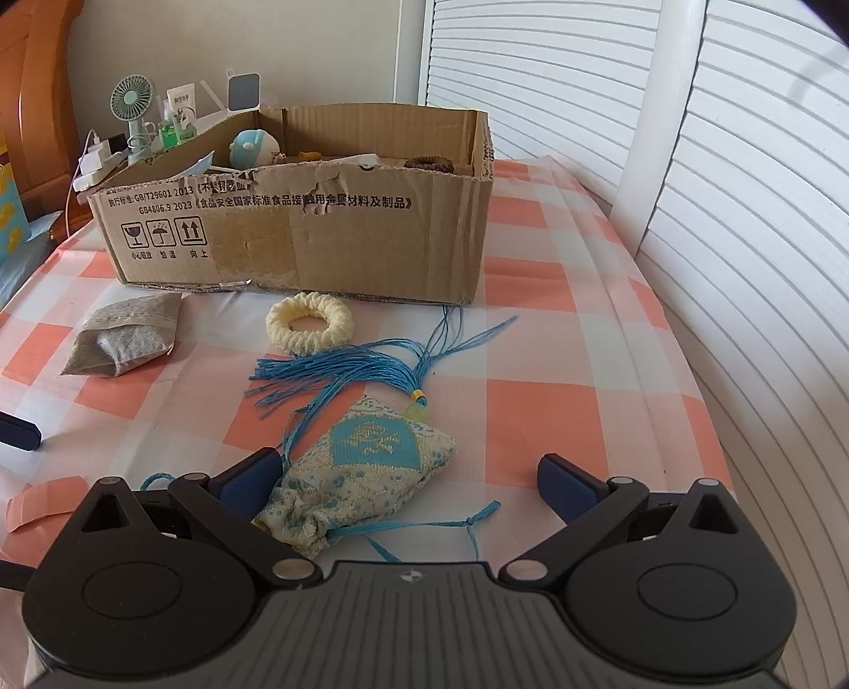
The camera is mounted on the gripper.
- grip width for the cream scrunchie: 43 millimetres
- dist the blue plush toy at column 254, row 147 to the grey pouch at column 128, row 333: 224 millimetres
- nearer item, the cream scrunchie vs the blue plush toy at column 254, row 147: the cream scrunchie
